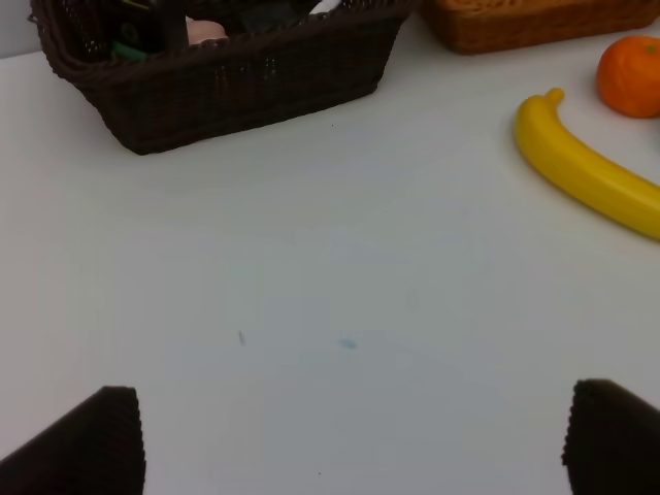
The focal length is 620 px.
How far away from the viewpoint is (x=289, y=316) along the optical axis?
398 mm

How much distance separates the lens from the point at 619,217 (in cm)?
43.3

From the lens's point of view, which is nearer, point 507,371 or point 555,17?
point 507,371

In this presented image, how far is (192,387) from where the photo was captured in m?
0.364

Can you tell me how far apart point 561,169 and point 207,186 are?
0.258 metres

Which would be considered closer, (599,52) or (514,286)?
(514,286)

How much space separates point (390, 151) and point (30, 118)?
11.57 inches

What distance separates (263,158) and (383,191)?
0.099 meters

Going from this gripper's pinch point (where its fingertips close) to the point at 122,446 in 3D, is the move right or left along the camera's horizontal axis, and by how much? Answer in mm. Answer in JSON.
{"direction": "left", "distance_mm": 42}

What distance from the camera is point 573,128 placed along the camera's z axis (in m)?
0.523

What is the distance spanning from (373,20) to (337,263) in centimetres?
17.6

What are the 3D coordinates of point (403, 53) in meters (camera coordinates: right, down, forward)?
(0.064, -0.187, 0.592)

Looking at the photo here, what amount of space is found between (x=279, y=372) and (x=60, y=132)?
28.4cm

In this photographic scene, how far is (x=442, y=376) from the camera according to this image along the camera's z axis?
1.221ft

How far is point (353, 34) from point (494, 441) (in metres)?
0.298

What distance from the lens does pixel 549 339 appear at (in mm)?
390

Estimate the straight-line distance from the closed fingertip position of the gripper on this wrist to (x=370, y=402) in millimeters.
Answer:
244

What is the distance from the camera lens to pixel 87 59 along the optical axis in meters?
0.481

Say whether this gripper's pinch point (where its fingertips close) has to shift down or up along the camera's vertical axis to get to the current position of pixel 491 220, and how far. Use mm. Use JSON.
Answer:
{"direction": "up", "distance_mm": 53}

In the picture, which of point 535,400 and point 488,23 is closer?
point 535,400

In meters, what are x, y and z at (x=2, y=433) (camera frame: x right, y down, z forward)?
(-0.181, 0.099, 0.343)

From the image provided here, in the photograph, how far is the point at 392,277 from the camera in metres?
0.419

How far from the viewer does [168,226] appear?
444mm

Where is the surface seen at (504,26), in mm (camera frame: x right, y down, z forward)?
(147, -196, 550)

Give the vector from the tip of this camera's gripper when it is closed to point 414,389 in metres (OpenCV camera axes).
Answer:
(0.042, 0.051, 0.243)
